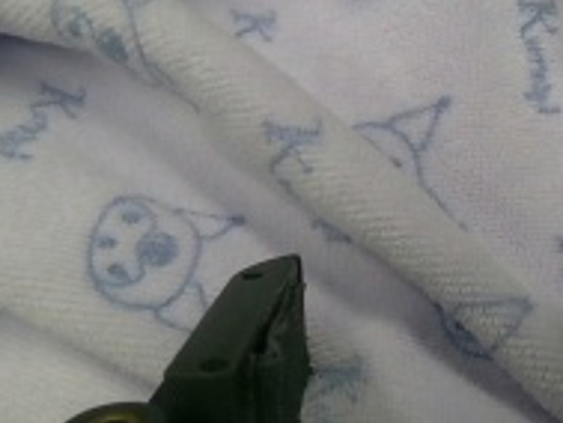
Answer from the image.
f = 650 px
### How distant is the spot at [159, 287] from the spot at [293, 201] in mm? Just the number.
29

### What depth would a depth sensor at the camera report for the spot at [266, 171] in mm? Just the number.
119

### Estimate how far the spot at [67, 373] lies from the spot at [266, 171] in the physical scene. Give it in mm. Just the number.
57

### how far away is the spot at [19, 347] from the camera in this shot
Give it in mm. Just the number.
140

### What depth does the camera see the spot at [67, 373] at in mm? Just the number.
134

